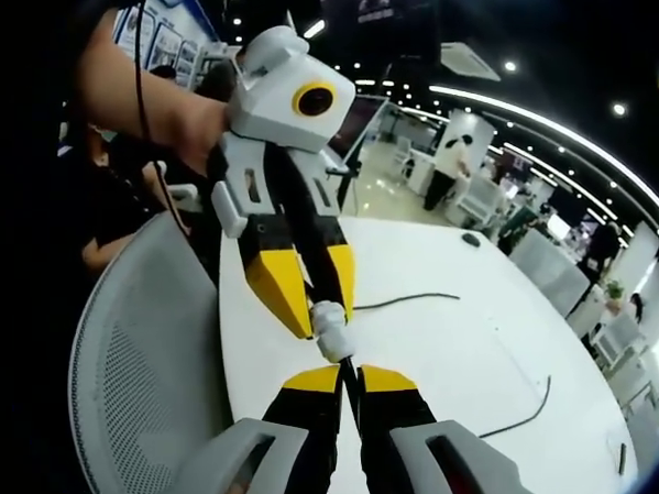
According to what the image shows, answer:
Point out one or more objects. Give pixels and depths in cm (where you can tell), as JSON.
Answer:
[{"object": "cable", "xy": [353, 394]}, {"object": "gland", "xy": [330, 330], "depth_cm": 11.2}]

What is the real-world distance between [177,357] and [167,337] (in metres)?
0.027

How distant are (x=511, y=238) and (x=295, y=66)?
2.923m

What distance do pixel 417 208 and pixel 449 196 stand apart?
2.031 ft

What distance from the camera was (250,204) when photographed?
0.386ft

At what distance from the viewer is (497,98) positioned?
3.068 meters

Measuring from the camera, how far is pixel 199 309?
1.006ft

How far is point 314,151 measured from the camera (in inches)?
6.46

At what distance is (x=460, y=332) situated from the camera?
430mm

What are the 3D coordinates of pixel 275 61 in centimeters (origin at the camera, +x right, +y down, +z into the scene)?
(-3.4, -11.1, 10.4)

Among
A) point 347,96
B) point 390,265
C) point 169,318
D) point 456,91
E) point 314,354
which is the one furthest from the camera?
point 456,91

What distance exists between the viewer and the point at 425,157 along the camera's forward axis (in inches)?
154.65

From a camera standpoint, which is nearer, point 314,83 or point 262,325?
point 314,83

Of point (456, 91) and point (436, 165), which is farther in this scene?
point (456, 91)

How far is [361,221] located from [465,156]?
3.284 m

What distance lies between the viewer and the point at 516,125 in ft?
12.211

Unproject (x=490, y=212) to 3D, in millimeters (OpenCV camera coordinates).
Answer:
(2082, -465, 2499)

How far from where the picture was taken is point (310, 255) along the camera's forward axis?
0.144m
